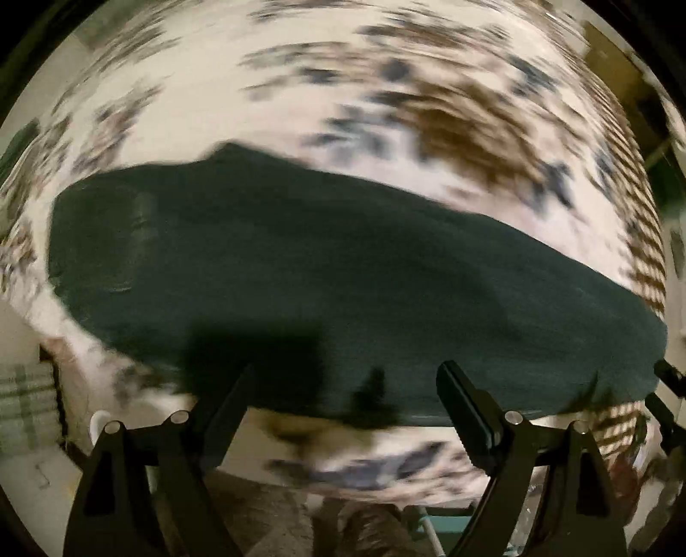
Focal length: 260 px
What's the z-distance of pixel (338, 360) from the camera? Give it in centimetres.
16.2 cm

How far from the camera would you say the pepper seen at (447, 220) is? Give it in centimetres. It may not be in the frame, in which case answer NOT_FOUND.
NOT_FOUND

